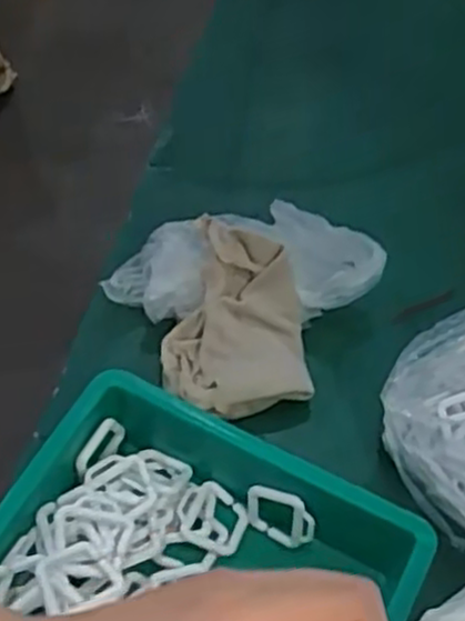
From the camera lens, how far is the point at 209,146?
0.886 meters

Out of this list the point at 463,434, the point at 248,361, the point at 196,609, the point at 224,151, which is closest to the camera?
the point at 196,609

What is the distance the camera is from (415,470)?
2.051ft

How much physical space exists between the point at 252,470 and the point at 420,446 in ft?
0.461

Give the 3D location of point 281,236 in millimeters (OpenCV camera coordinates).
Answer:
(42, -63, 719)

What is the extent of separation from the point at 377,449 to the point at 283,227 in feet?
0.683

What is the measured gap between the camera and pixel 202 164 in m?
0.880

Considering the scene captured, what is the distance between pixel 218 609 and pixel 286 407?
1.443 ft

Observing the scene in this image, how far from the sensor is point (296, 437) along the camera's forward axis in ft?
2.216

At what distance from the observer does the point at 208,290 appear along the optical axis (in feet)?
2.361

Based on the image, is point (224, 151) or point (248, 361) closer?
point (248, 361)

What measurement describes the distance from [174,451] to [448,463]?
0.678 feet

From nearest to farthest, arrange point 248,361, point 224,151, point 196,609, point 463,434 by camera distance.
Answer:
1. point 196,609
2. point 463,434
3. point 248,361
4. point 224,151

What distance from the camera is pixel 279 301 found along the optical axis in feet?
2.354

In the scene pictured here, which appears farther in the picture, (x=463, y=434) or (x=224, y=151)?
(x=224, y=151)

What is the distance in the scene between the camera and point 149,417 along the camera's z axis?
0.597 metres

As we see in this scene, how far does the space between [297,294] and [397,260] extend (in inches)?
5.27

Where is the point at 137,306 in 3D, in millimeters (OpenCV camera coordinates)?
(-84, -3, 733)

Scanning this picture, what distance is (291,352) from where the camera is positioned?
2.288ft

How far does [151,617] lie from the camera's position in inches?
10.05

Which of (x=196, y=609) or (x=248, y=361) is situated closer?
(x=196, y=609)

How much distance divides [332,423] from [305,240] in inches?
6.33

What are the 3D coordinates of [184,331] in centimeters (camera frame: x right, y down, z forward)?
(-4.1, 1.9, 71.6)
